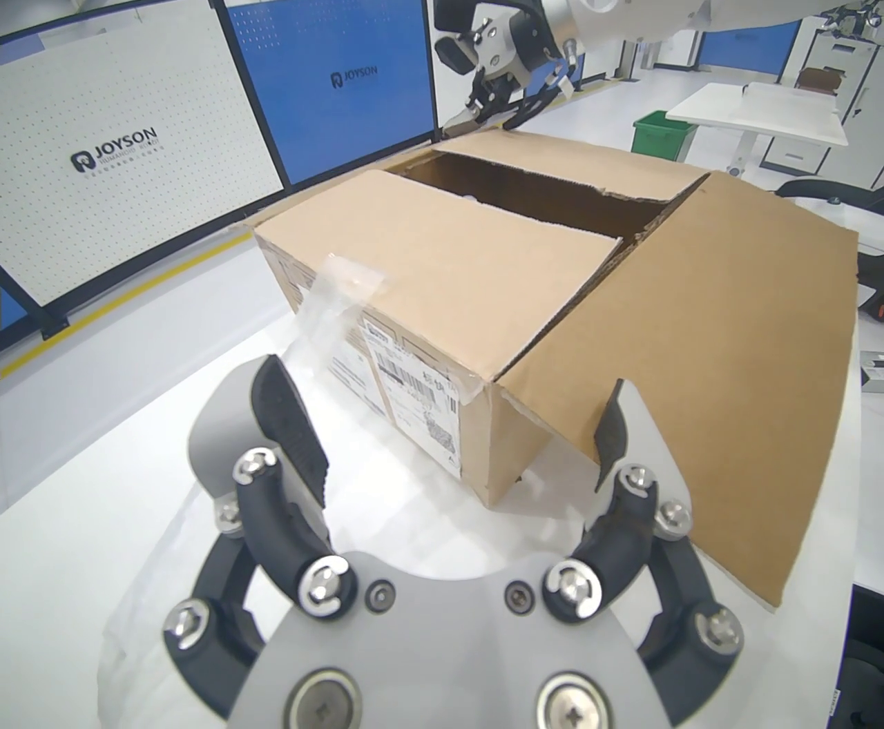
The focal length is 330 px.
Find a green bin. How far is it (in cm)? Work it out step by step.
Position in the image: (659, 136)
Opposite edges: (634, 128), (692, 140)
Size in pixels = sqrt((692 - 634)**2 + (140 - 128)**2) = 59 px
True size ~ 27.5 cm
Distance from the camera = focal length * true size / size in pixels = 330 * 27.5 / 59 = 153.8 cm
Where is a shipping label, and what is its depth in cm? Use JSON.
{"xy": [413, 387], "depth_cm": 20.3}
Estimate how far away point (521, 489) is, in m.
0.266
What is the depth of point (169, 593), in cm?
23.2
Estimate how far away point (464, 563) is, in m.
0.235
